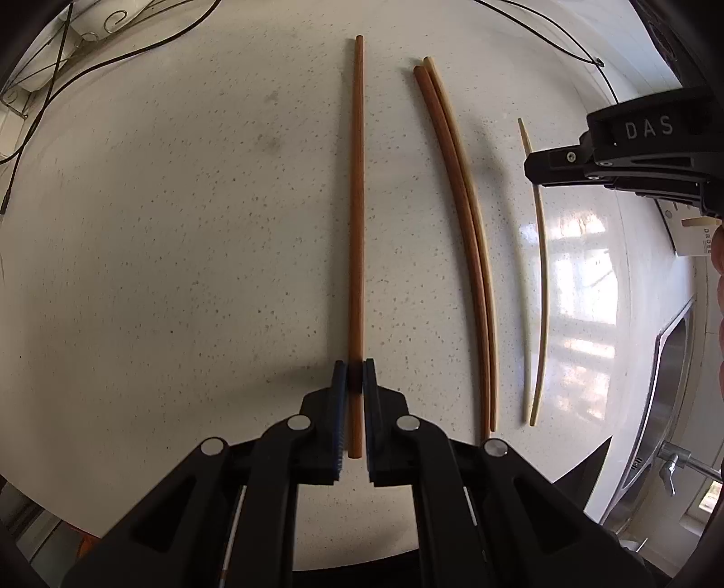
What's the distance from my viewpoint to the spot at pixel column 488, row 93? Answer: 13.9 centimeters.
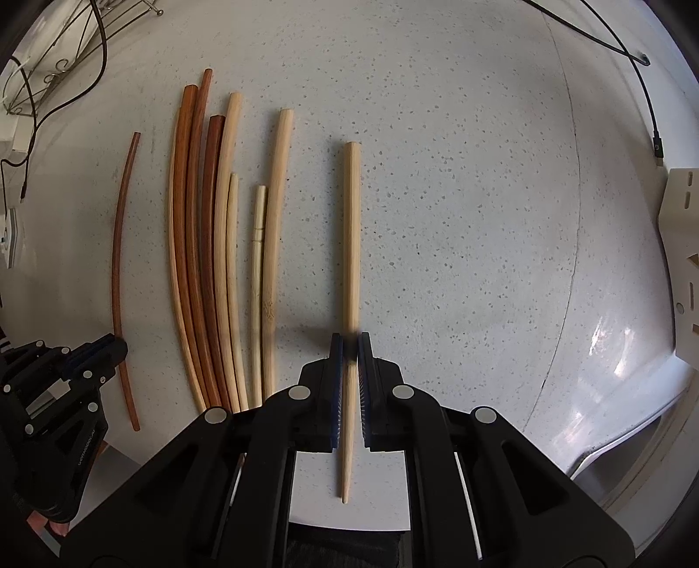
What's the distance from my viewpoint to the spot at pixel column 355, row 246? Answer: 11.7 centimeters.
